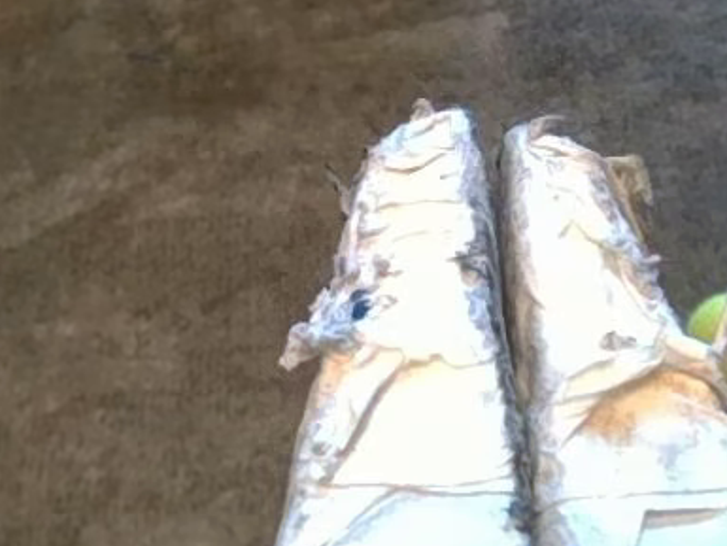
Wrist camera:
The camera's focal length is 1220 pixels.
Out of the spot at pixel 161,539 and the spot at pixel 153,95, which is closer in? Reply in plain English.
Between the spot at pixel 161,539 and the spot at pixel 153,95, the one closer to the camera is the spot at pixel 161,539.
How far is the spot at pixel 337,87 to the spot at pixel 114,514 in m? Reply in plain English.
The 3D distance between the spot at pixel 337,87 and the spot at pixel 114,514 comes to 0.359 metres.
Along the viewing direction, how far away is the spot at pixel 12,308 in m? Reply in plain English.
Judging by eye, the spot at pixel 12,308 is 0.840 metres from the camera.
depth from camera for the spot at pixel 114,514
Answer in m. Reply in plain English.
The z-distance from the camera to the spot at pixel 114,514 is 0.756 metres.
For this image, is the spot at pixel 10,51 less than 1.4 metres away from the camera?
Yep.
From where this photo was taken, how far away is the spot at pixel 195,203 in m? Reply in plain English.
The picture puts the spot at pixel 195,203 at a depth of 0.874 metres.
Find the depth of the spot at pixel 337,87. Answer in m. Reply in plain English.
From the viewpoint of this photo, the spot at pixel 337,87 is 0.922 metres away.
